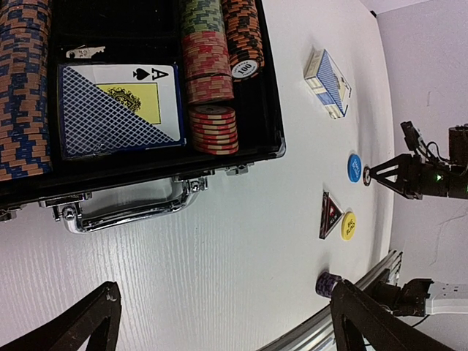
1. Is the case handle left or right of the gripper, and by how much? Tell me briefly.
Estimate: 76 mm to the left.
2. Is the target, the blue button located at (355, 166), left or right of where the fingers are? Tell me briefly.
Right, no doubt.
3. How much do the fingers need to go left or right to get in line with the yellow button located at (348, 227)? Tell me briefly.
Close to 214 mm to the right.
